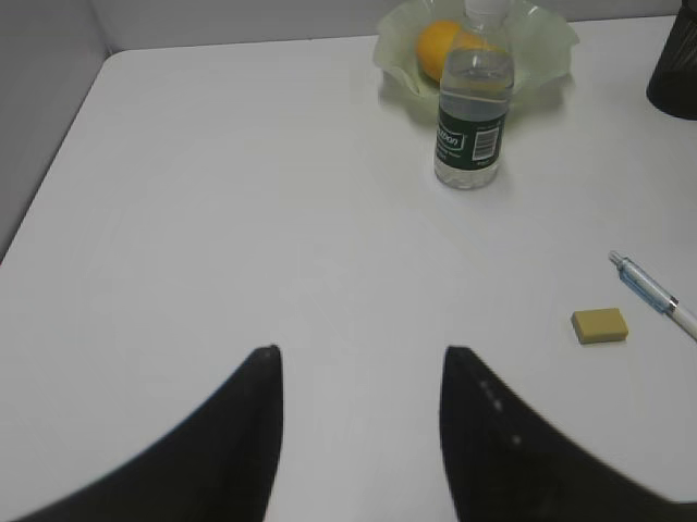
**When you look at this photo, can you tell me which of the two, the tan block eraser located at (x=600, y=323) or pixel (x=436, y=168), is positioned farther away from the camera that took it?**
pixel (x=436, y=168)

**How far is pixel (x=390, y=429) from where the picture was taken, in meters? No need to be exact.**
0.35

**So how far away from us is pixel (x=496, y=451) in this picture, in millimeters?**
80

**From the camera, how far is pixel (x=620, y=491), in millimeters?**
67

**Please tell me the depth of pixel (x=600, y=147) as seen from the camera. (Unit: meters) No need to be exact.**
0.52

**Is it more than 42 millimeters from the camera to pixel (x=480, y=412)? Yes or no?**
Yes.

